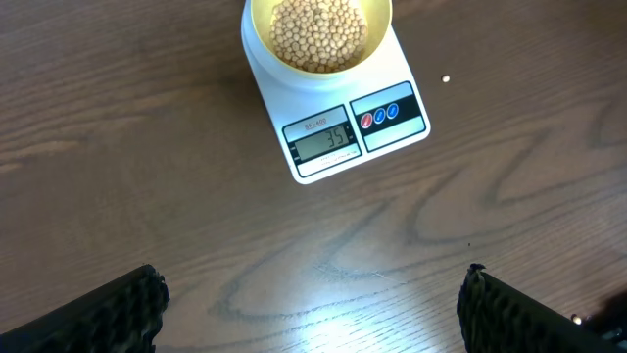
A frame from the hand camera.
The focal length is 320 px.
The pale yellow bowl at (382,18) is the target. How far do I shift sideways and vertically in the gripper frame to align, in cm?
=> 5.9 cm to the right, then 7.5 cm up.
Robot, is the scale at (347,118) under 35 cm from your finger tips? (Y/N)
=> Y.
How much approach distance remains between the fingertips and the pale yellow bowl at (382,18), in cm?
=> Roughly 24.2 cm.
